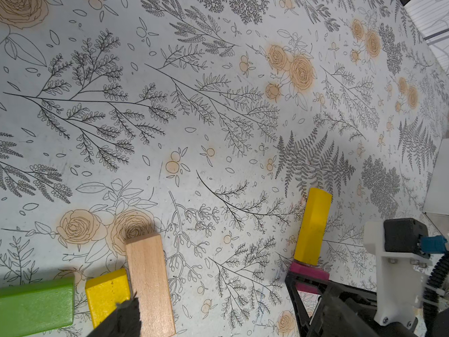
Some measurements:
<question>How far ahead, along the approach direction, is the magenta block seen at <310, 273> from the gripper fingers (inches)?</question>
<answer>Around 5.6 in to go.</answer>
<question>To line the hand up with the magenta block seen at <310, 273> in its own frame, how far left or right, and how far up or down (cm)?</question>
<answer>Go 10.6 cm right and 13.8 cm down.</answer>
